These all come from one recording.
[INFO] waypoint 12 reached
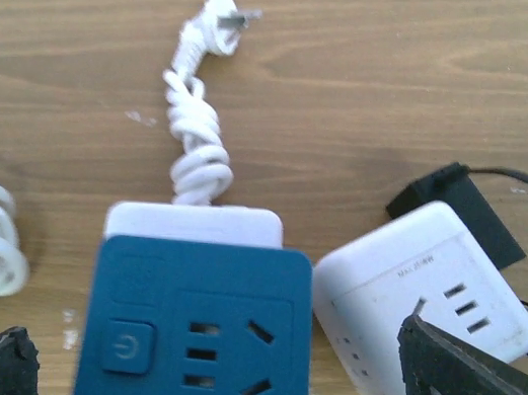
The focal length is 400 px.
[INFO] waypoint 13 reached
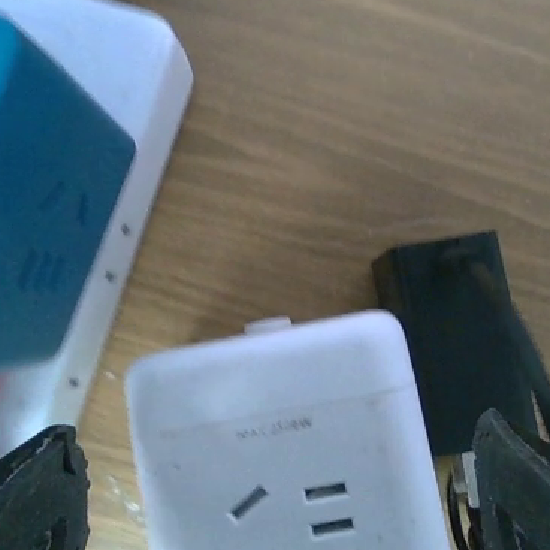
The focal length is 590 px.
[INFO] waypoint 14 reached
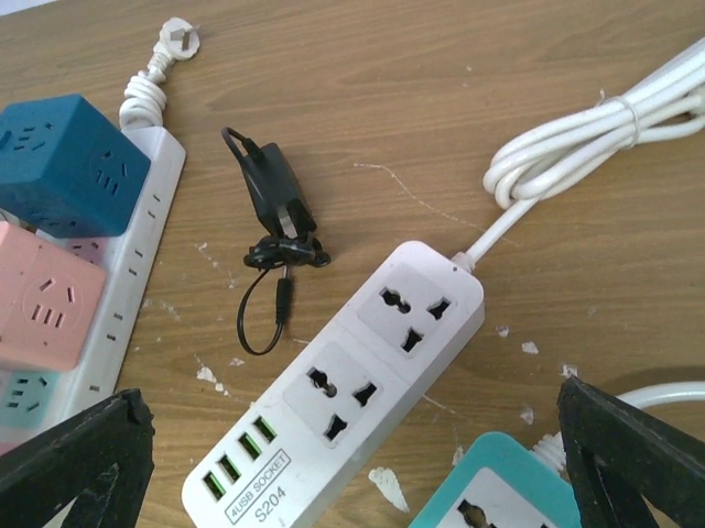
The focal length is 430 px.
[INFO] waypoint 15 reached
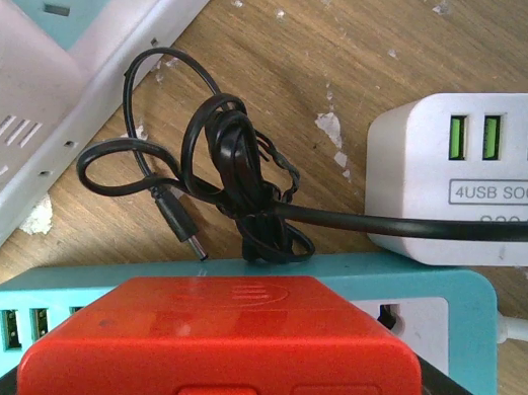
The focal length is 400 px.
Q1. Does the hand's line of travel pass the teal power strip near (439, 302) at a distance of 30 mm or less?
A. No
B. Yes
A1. A. No

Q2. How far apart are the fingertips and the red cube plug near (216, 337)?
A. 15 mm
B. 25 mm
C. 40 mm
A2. C. 40 mm

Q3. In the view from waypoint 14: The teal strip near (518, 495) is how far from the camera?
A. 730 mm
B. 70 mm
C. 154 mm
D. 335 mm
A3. C. 154 mm

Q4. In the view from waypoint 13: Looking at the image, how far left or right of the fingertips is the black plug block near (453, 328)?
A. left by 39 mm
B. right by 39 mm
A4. B. right by 39 mm

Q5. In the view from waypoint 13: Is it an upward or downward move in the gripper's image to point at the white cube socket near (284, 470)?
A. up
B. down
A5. B. down

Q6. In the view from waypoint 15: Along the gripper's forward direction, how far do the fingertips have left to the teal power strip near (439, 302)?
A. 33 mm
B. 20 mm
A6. B. 20 mm

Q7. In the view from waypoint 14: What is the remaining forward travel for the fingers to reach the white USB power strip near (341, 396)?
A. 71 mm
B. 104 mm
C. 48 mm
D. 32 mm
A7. A. 71 mm

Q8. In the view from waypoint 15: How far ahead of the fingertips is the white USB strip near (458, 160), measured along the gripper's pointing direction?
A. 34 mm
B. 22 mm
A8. A. 34 mm

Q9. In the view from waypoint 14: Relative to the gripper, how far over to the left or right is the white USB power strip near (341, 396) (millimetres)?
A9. left by 6 mm

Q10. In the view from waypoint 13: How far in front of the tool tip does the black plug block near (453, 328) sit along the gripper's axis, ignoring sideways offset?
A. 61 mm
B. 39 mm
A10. B. 39 mm

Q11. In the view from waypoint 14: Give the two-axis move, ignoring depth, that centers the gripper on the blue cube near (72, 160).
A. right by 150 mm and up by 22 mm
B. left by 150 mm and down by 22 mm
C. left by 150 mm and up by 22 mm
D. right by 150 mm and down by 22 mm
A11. C. left by 150 mm and up by 22 mm

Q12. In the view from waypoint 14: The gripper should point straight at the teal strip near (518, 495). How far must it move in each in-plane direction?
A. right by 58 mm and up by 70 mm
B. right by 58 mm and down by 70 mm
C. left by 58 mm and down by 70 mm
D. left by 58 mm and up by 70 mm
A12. B. right by 58 mm and down by 70 mm

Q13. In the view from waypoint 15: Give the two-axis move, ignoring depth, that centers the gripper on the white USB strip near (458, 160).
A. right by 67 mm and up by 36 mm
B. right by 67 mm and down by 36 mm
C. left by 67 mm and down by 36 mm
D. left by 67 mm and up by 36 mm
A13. A. right by 67 mm and up by 36 mm

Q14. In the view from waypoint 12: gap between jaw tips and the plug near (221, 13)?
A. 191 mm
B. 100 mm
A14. A. 191 mm

